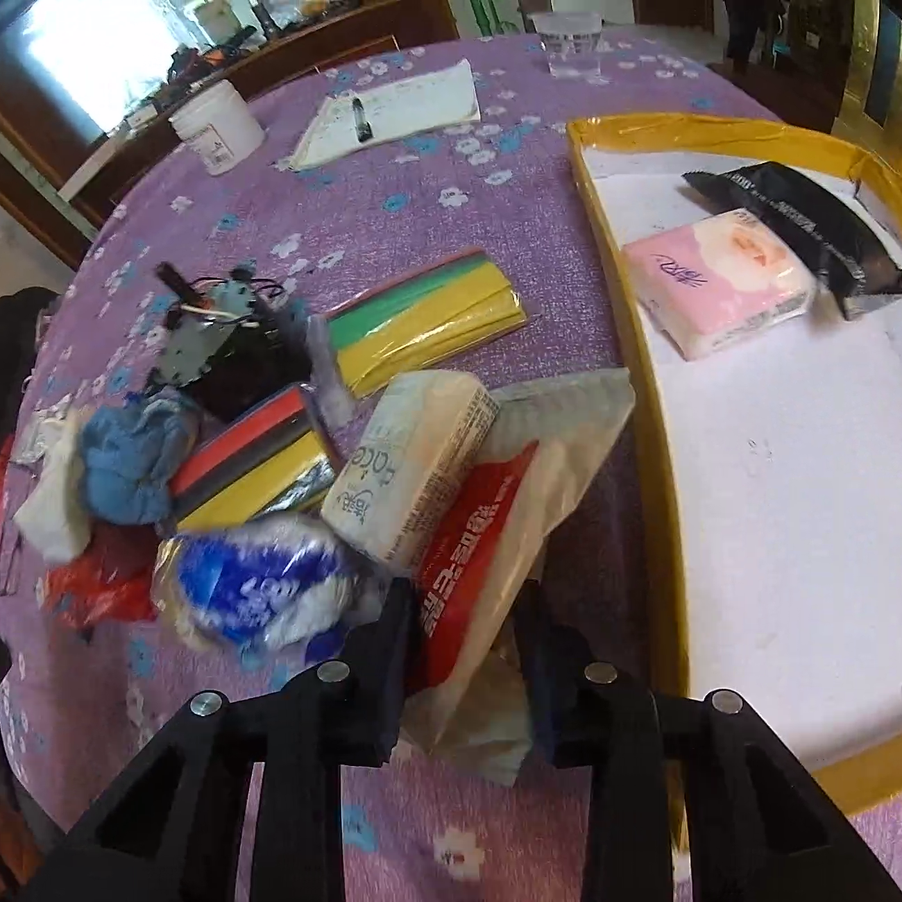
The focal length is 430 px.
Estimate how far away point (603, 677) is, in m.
0.074
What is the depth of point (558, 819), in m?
0.109
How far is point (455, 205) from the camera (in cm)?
21.1
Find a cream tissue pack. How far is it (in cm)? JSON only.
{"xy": [412, 457], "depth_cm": 12.6}
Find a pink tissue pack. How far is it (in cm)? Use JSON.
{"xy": [724, 277], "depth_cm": 12.9}
